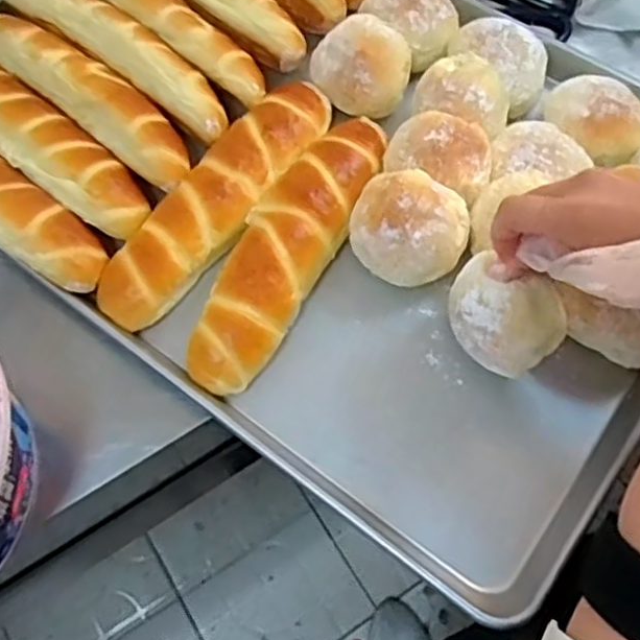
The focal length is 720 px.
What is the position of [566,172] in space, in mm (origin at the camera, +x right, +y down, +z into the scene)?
(172, -103, 503)

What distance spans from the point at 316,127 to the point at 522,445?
26.8 centimetres

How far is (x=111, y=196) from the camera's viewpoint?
500 millimetres

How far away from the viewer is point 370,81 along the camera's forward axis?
540 millimetres

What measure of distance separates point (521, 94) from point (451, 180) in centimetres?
11.0

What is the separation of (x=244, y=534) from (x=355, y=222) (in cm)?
83.3

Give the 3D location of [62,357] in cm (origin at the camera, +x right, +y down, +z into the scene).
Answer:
(-18.7, 2.7, 52.5)

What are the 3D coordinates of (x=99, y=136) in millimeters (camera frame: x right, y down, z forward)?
(-159, -133, 515)

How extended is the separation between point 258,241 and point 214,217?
0.130 feet

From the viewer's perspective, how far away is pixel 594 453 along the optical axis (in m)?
0.47

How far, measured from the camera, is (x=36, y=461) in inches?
18.06

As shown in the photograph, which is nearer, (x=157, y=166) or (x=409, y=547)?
(x=409, y=547)

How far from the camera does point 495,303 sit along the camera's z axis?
43.6cm

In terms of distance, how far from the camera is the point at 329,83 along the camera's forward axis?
21.77 inches

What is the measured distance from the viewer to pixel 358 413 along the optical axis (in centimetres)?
47.5

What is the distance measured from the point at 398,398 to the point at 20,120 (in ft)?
1.08

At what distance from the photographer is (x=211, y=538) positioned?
1186mm

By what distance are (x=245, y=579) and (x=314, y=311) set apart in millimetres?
815

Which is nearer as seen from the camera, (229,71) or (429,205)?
(429,205)

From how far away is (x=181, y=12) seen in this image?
0.54 m
